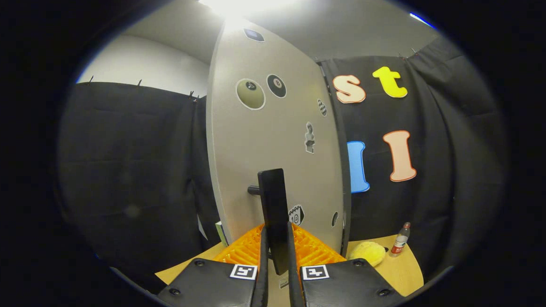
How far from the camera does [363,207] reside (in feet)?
2.01

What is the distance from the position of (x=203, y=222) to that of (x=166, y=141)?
0.74m

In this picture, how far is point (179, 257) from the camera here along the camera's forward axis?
2.214 feet

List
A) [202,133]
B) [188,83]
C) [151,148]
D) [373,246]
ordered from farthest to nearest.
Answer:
[188,83]
[202,133]
[151,148]
[373,246]

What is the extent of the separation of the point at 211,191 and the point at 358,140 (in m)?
0.97

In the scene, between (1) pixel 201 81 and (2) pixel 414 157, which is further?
(1) pixel 201 81

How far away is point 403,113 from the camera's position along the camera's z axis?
536mm

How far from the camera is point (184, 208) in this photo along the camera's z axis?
900 millimetres

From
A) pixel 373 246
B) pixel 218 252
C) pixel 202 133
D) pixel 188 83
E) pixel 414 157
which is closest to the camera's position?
pixel 373 246

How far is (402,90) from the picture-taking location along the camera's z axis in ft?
1.73

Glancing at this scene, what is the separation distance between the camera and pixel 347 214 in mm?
335

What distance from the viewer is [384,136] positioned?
0.59 metres

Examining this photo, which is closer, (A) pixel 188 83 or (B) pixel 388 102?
(B) pixel 388 102

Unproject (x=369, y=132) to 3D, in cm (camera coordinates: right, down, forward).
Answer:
(45.7, -12.3, 62.6)

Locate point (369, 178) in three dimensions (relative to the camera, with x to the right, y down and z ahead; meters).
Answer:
(0.452, 0.127, 0.612)

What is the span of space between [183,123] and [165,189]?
0.61m

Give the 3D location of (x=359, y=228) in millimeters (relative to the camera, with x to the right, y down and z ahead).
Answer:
(440, 436, 609)

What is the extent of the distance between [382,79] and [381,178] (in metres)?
0.61

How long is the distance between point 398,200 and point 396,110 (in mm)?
520

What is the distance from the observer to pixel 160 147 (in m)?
0.87

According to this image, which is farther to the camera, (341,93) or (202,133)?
(202,133)

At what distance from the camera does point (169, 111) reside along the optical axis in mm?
970

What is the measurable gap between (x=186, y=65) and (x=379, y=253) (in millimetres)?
2617
